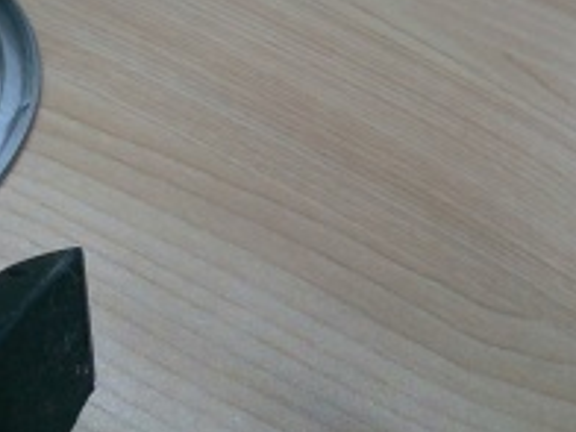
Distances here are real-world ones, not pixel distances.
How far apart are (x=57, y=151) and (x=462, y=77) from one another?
12.8 centimetres

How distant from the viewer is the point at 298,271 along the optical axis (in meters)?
0.160

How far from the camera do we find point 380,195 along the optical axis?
0.177 meters

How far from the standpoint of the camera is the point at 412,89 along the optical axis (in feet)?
0.666

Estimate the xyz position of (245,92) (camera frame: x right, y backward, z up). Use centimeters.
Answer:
(-1.3, -19.1, 3.6)

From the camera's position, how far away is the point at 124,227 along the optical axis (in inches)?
6.29

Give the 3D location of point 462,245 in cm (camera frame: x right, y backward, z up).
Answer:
(4.7, -17.2, -0.8)

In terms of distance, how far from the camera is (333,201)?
0.571 ft

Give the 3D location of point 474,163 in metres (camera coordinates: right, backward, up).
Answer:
(0.055, -0.190, 0.015)

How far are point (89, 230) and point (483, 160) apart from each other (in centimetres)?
11.4

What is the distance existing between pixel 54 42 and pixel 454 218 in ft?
0.417

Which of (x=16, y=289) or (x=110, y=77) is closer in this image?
(x=16, y=289)

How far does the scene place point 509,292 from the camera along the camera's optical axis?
0.166 meters

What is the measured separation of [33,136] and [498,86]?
143mm

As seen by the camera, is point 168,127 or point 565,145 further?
point 565,145

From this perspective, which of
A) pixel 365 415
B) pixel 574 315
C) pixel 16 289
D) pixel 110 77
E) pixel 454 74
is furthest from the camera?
pixel 454 74

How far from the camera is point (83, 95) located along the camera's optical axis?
0.181m

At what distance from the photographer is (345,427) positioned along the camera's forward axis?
0.460ft

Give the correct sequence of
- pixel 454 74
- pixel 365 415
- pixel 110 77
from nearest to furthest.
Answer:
1. pixel 365 415
2. pixel 110 77
3. pixel 454 74

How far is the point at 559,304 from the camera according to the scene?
0.547 ft

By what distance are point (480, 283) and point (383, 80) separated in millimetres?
73

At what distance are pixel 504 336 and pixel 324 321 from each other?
4.6 cm
